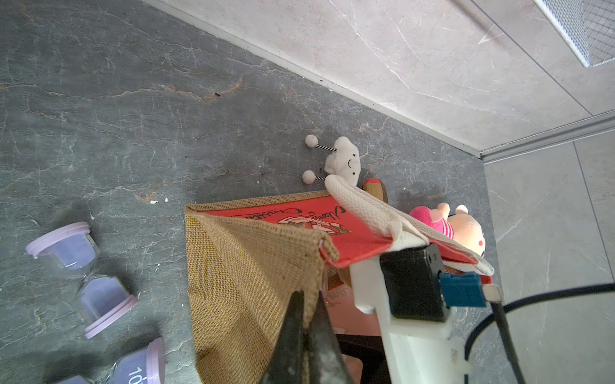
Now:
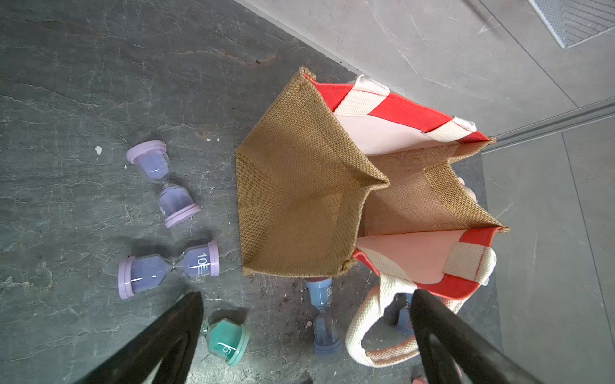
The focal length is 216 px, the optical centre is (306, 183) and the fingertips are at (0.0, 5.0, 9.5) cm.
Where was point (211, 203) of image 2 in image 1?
[158, 283]
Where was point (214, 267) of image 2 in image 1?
[152, 381]
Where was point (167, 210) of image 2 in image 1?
[88, 315]
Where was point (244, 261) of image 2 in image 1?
[200, 355]
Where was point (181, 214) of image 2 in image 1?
[108, 319]
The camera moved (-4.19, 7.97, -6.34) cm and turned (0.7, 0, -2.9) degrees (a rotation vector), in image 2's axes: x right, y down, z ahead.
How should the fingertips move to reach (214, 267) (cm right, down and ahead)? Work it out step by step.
Match in image 1: (152, 381)
Lens distortion: small
With the camera's turn undone = (152, 381) rotated by (-0.7, 0, 2.9) degrees = (140, 378)
Shift in y = 378 − 267 = 111 px
Pixels from centre = 378 − 183 = 195 px
Depth = (focal length × move down − pixels from centre × move ahead) / shift = (216 × 7.97 − 195 × (-6.34)) / 111 = (1721.52 − (-1236.3)) / 111 = 2957.82 / 111 = 26.6 cm
Right of the camera ≈ -11.4 cm
Down from the camera ≈ 9.8 cm
Offset = (right, down, depth) − fingertips = (-11.4, 9.8, 26.6) − (0.0, 5.0, 9.5) = (-11.4, 4.8, 17.1) cm
Would the fingertips close on that exact spot? no
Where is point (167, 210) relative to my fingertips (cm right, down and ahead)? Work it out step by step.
Match in image 1: (88, 315)
Lens distortion: small
With the camera's turn undone = (88, 315) rotated by (-0.7, 0, 2.9) degrees = (80, 307)
Shift in y = 307 − 210 = 97 px
Pixels from centre = 307 − 183 = 124 px
Depth = (focal length × move down − pixels from centre × move ahead) / shift = (216 × 7.97 − 124 × (-6.34)) / 97 = (1721.52 − (-786.16)) / 97 = 2507.68 / 97 = 25.9 cm
Right of the camera ≈ -16.8 cm
Down from the camera ≈ 3.0 cm
Offset = (right, down, depth) − fingertips = (-16.8, 3.0, 25.9) − (0.0, 5.0, 9.5) = (-16.8, -2.0, 16.4) cm
Would the fingertips close on that exact spot? no
